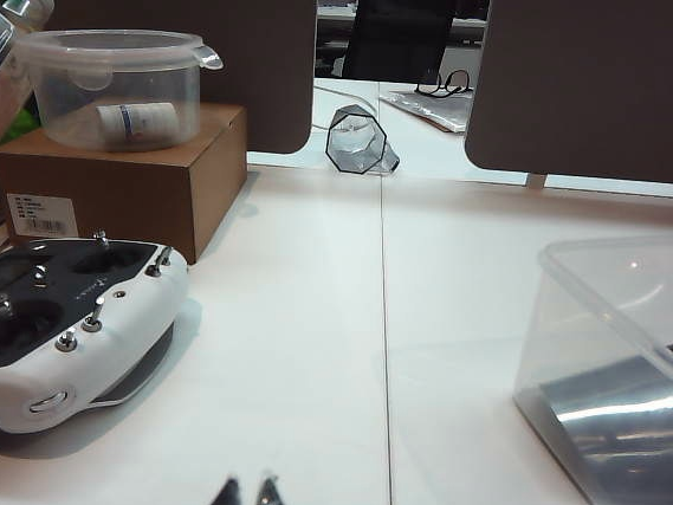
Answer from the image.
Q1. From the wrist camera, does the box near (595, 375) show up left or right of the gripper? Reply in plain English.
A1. Horizontally, the box near (595, 375) is offset from the gripper to the right.

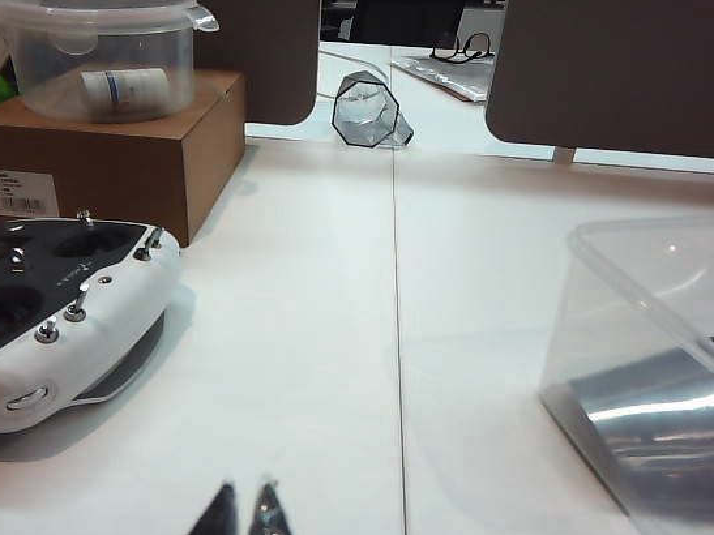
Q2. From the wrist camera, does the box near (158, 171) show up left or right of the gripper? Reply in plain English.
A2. Horizontally, the box near (158, 171) is offset from the gripper to the left.

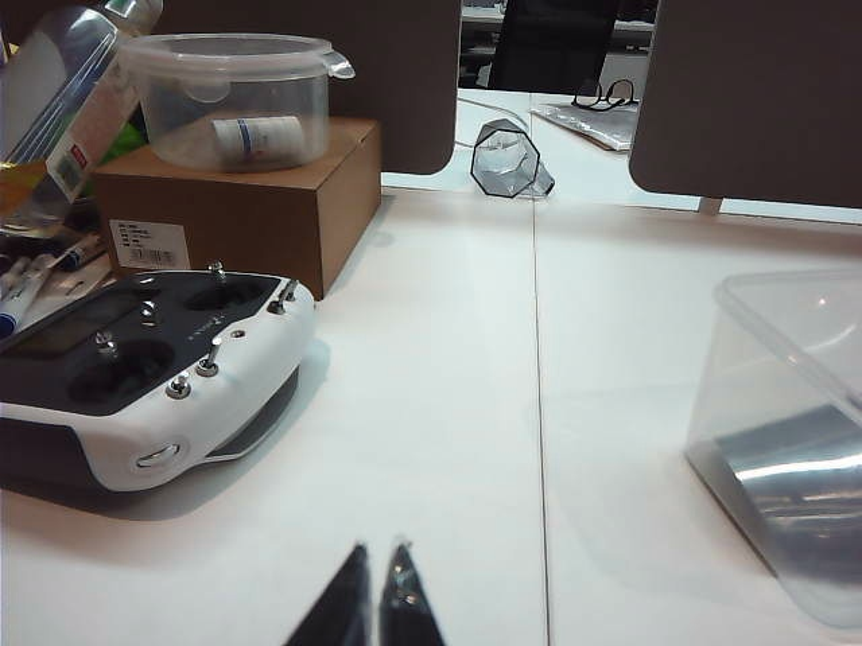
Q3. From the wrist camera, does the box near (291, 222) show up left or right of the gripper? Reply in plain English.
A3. Horizontally, the box near (291, 222) is offset from the gripper to the left.

